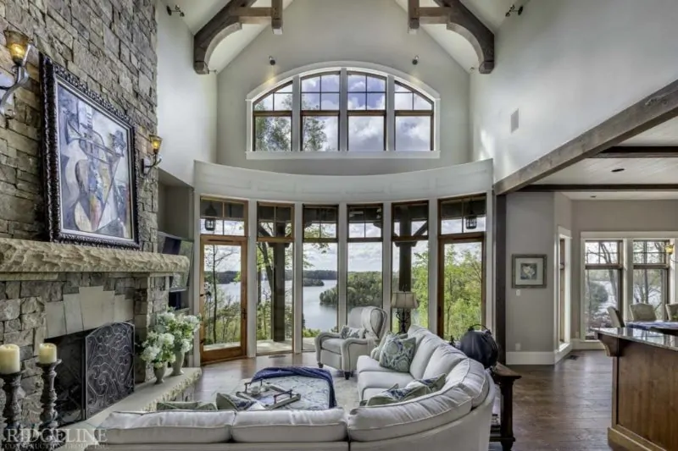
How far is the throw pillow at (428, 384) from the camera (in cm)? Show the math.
Edges: (405, 387), (446, 378)
Actual span ≈ 28.5 cm
Span in pixels = √((446 - 405)² + (387 - 378)²) = 42 px
Focal length ≈ 420 px
Distance = focal length · actual span / span in pixels = 420 · 28.5 / 42 = 285.0 cm
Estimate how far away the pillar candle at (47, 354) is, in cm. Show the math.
Edges: (47, 342), (47, 364)
Actual span ≈ 12.2 cm
Span in pixels = 364 - 342 = 22 px
Distance = focal length · actual span / span in pixels = 420 · 12.2 / 22 = 232.9 cm
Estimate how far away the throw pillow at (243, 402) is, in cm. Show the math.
Edges: (215, 403), (263, 406)
Actual span ≈ 30.7 cm
Span in pixels = √((263 - 215)² + (406 - 403)²) = 48 px
Distance = focal length · actual span / span in pixels = 420 · 30.7 / 48 = 268.6 cm
